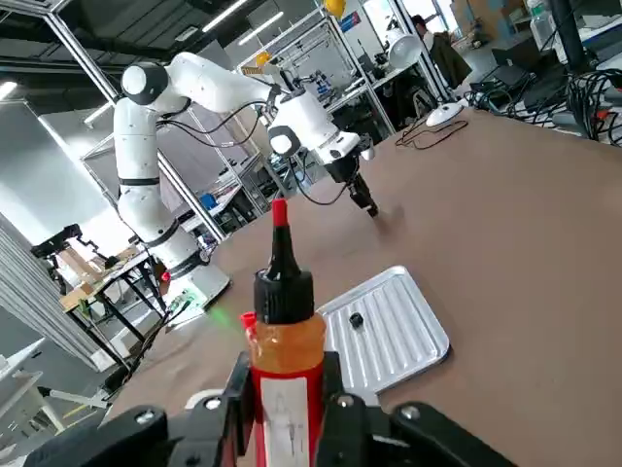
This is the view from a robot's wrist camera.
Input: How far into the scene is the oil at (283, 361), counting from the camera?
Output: 12.5 cm
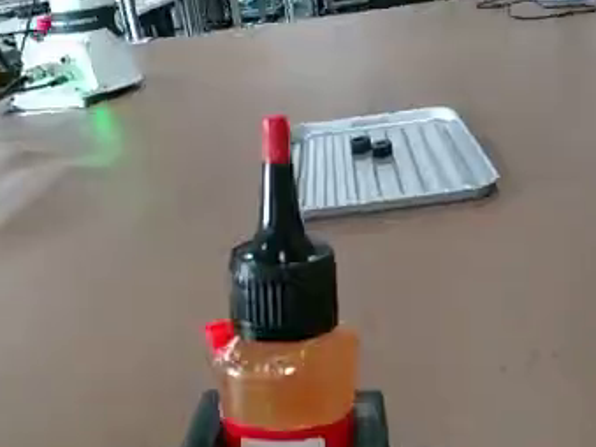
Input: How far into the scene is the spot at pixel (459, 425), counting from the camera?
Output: 34.0 cm
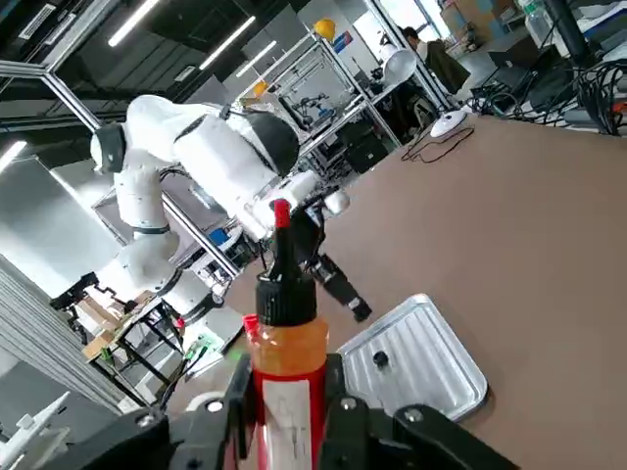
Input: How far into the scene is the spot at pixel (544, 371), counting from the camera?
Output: 39.9 cm
